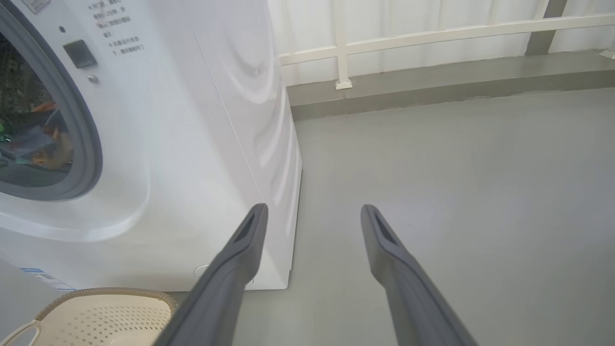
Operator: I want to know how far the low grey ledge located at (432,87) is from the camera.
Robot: 87.8 cm.
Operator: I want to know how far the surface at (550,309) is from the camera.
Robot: 34.1 cm.
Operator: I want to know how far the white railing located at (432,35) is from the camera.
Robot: 84.5 cm.
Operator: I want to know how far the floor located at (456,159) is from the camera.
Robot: 65.1 cm.
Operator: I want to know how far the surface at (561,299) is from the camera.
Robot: 34.6 cm.
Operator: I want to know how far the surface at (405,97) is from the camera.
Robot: 90.2 cm.
